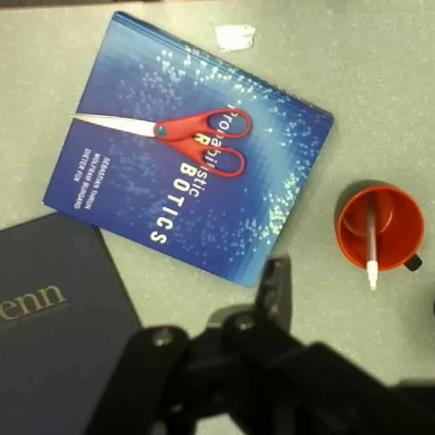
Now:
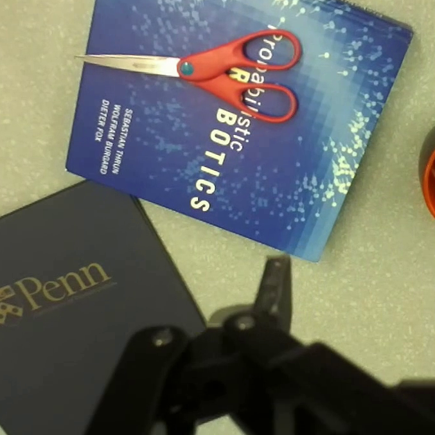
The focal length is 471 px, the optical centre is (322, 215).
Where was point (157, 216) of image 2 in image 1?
[115, 246]
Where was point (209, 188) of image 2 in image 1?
[167, 225]
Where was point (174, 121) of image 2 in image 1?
[144, 169]
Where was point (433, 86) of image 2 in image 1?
[346, 157]
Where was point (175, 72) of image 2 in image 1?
[151, 133]
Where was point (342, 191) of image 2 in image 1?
[275, 232]
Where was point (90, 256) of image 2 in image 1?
[50, 279]
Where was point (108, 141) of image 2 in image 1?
[86, 181]
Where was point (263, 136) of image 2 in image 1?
[217, 186]
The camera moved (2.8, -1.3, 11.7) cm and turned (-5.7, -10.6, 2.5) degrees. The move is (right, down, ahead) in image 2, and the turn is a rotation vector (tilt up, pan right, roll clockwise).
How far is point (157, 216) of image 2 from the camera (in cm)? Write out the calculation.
Same point in image 1: (115, 246)
Lens distortion: small
With the camera's turn undone = (115, 246) rotated by (5.7, 10.6, -2.5) degrees = (213, 205)
Parallax in x = 213 - 157 = 56 px
Pixels from centre = 213 - 322 = -109 px
Depth = (focal length × move right - pixels from centre × move ahead) / parallax = (471 × 2.8 - (-109) × 11.7) / 56 = (1318.8 - (-1275.3)) / 56 = 2594.1 / 56 = 46.3 cm
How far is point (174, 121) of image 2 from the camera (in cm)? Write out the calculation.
Same point in image 1: (144, 169)
Lens distortion: small
With the camera's turn undone = (144, 169) rotated by (5.7, 10.6, -2.5) degrees = (234, 130)
Parallax in x = 234 - 174 = 60 px
Pixels from centre = 234 - 322 = -88 px
Depth = (focal length × move right - pixels from centre × move ahead) / parallax = (471 × 2.8 - (-88) × 11.7) / 60 = (1318.8 - (-1029.6)) / 60 = 2348.4 / 60 = 39.1 cm
